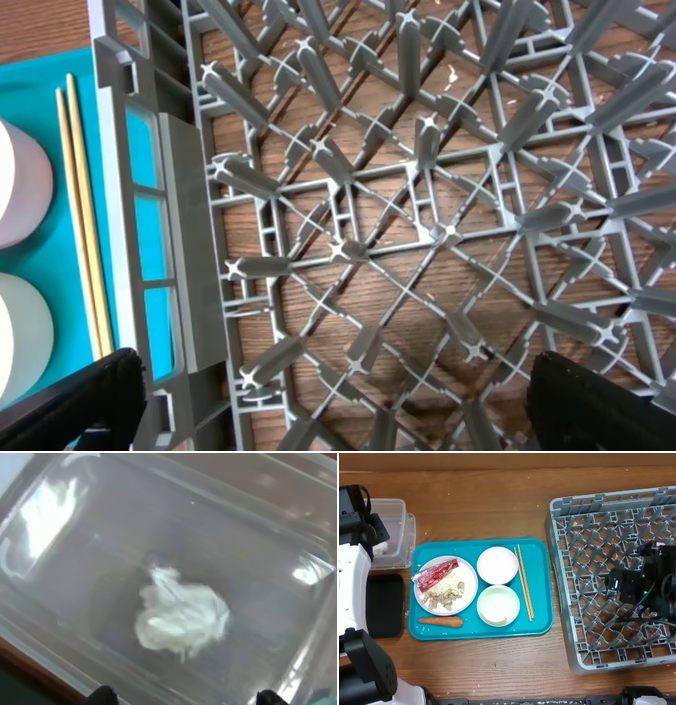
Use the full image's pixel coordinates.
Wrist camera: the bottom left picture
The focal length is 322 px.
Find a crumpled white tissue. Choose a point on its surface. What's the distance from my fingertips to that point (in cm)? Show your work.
Where the fingertips would meet: at (184, 704), depth ≈ 9.5 cm
Crumpled white tissue: at (179, 621), depth ≈ 25.4 cm
Forward = object depth - fingertip depth = 25.4 - 9.5 = 15.9 cm
Right of the fingertips ≈ -0.6 cm
Down from the fingertips ≈ -0.9 cm
Total distance = √(forward² + right² + down²) = √(15.9² + (-0.6)² + (-0.9)²) = 15.9 cm
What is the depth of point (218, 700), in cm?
25.4
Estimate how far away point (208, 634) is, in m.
0.265
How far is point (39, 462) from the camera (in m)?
0.318
